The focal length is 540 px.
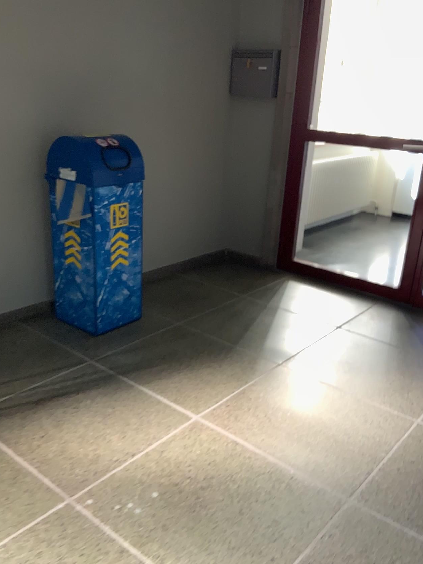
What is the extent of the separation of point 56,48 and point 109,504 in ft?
7.80

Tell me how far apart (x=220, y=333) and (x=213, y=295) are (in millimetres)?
600

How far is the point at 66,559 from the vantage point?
1632 mm

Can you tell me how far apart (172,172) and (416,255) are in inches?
70.6

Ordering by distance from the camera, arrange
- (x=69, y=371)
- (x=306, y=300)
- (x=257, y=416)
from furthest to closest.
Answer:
(x=306, y=300) → (x=69, y=371) → (x=257, y=416)

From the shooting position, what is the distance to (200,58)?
12.7 ft

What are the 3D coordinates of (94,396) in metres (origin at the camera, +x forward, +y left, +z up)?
(2.50, 0.54, -0.53)

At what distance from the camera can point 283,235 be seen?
14.0 feet

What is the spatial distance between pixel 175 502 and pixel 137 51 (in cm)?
271

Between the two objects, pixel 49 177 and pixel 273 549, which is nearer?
pixel 273 549

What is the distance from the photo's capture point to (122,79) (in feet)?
11.1

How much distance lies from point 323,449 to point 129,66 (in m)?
2.54

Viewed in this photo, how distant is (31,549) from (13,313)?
5.74 feet

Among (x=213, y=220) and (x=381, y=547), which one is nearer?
(x=381, y=547)

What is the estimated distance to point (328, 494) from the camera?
197cm

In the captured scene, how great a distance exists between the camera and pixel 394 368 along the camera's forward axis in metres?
2.91

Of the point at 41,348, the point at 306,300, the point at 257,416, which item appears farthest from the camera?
the point at 306,300

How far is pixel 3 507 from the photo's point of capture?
1.82 m

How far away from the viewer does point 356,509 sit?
75.1 inches

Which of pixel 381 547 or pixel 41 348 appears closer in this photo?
pixel 381 547

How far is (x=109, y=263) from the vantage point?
2.95 meters

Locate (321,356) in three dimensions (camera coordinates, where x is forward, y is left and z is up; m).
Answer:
(2.99, -0.60, -0.41)

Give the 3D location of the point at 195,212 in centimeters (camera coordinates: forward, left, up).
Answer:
(427, 13, 55)
